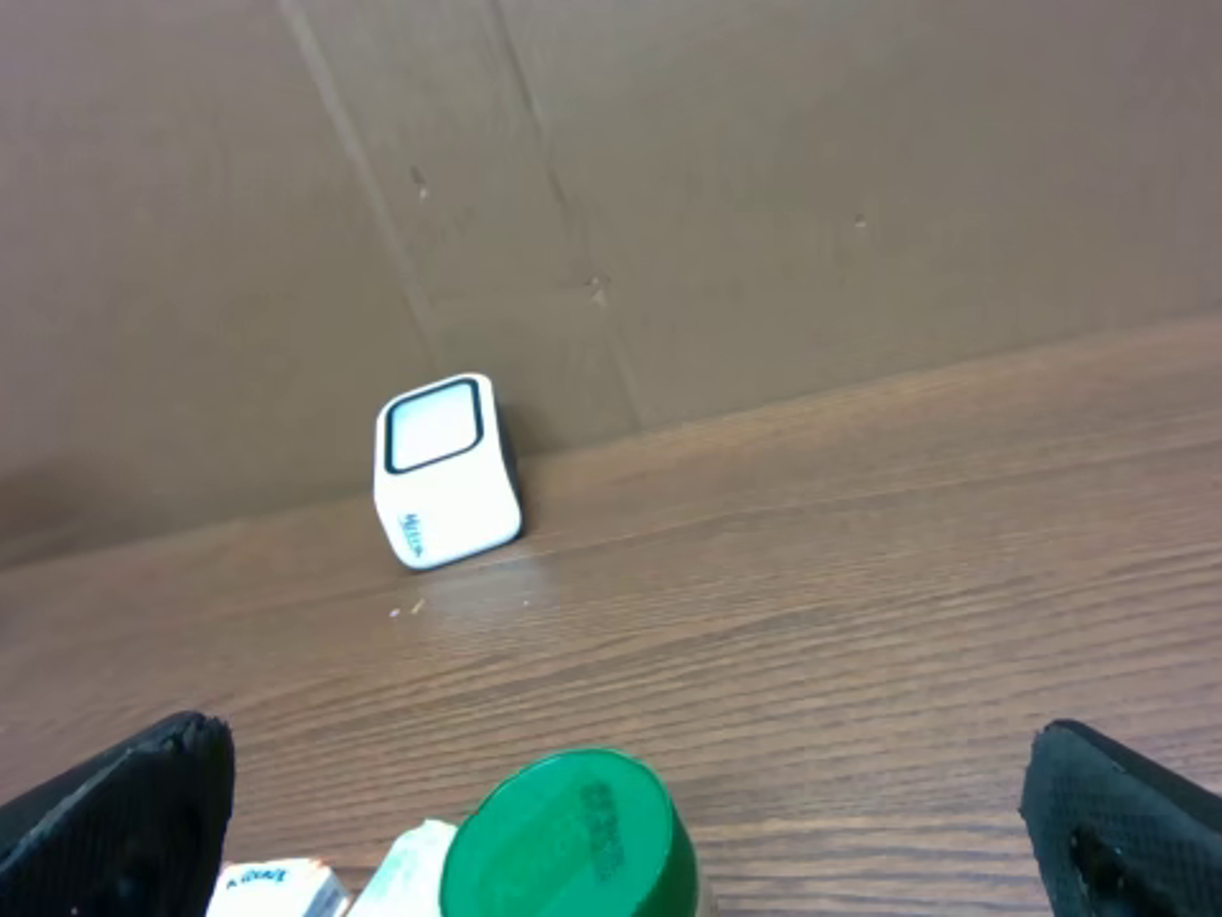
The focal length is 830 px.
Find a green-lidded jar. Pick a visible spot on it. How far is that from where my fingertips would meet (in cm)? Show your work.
Where the fingertips would meet: pixel (632, 758), depth ≈ 9.5 cm
Green-lidded jar: pixel (571, 849), depth ≈ 21.8 cm
Ahead = object depth - fingertip depth = 21.8 - 9.5 = 12.3 cm
Right of the fingertips ≈ -1.6 cm
Down from the fingertips ≈ 7.0 cm
Distance = √(ahead² + right² + down²) = √(12.3² + (-1.6)² + 7.0²) = 14.2 cm
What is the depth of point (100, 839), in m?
0.07
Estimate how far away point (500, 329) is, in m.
0.64
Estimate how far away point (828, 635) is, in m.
0.38
